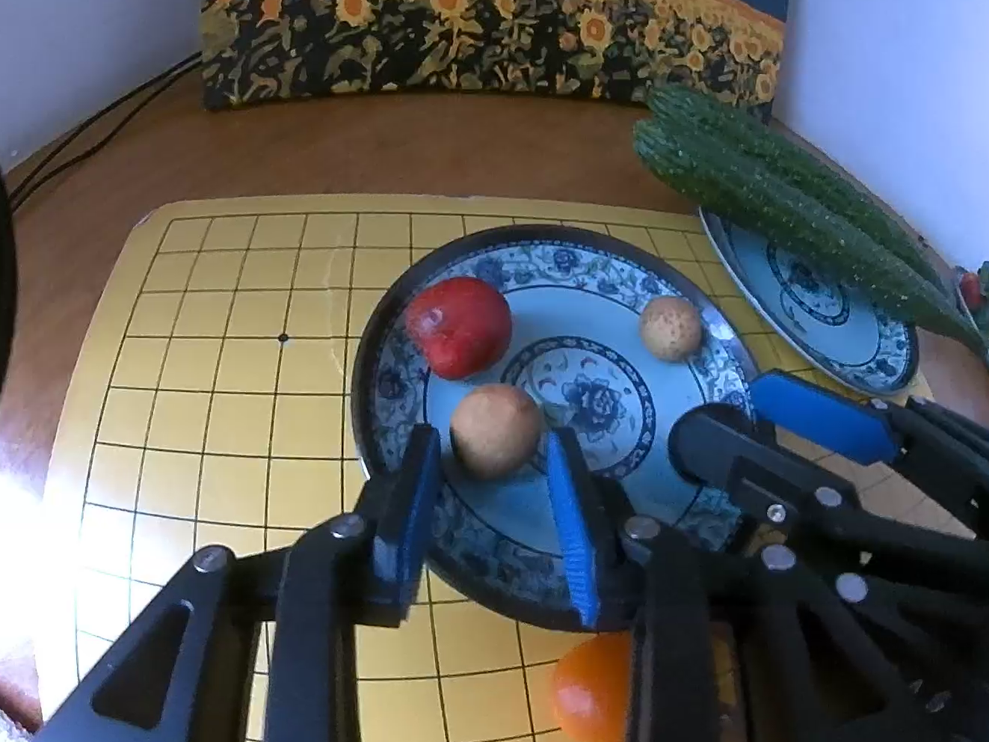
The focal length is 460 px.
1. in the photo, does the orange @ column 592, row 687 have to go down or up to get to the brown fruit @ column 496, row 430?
Up
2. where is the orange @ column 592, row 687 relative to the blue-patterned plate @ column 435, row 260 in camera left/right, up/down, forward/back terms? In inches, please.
Right: 1.7 inches / down: 4.1 inches / back: 3.4 inches
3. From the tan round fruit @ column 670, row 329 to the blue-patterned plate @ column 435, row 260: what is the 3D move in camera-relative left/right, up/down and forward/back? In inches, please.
Left: 3.3 inches / up: 1.0 inches / forward: 0.4 inches
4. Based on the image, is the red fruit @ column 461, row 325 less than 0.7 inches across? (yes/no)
No
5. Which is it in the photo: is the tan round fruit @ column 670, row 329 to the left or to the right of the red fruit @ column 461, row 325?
Right
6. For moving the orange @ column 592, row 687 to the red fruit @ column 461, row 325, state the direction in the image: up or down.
Up
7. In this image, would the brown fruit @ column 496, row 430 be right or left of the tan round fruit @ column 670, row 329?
Left
